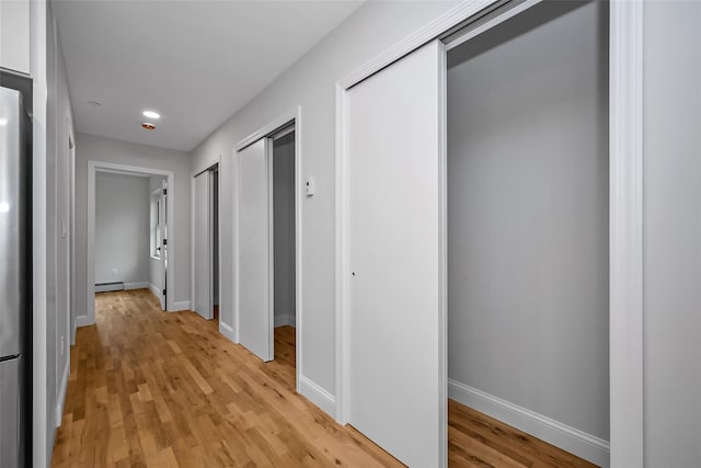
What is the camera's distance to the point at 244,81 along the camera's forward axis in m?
2.80

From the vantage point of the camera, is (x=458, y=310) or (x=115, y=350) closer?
(x=458, y=310)

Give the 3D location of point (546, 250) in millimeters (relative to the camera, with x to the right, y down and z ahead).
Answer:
(1155, 97, 1858)

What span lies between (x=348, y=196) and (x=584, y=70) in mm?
1450

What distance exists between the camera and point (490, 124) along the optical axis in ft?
6.88

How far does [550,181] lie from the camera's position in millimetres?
1831

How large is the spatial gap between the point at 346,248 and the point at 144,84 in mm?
2497

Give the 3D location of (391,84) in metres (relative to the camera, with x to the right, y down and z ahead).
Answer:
(0.22, -0.80, 1.70)

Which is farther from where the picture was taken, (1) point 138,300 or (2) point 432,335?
(1) point 138,300

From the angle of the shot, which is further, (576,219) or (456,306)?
(456,306)

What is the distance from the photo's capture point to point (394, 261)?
5.51ft

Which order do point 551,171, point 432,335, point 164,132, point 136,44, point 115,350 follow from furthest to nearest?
point 164,132, point 115,350, point 136,44, point 551,171, point 432,335

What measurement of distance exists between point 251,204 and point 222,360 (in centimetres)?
153

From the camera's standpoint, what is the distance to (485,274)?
2.14 m

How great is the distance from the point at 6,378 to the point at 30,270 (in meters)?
0.47

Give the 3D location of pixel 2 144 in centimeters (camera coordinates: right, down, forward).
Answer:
(-139, -36, 126)

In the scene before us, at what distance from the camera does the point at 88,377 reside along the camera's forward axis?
104 inches

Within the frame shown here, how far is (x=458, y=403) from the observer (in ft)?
7.40

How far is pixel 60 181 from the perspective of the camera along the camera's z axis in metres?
2.24

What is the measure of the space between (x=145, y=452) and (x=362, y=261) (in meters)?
1.59

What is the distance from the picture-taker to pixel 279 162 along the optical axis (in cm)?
419

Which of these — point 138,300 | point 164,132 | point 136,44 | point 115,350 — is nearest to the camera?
point 136,44

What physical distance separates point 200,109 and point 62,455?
3063mm
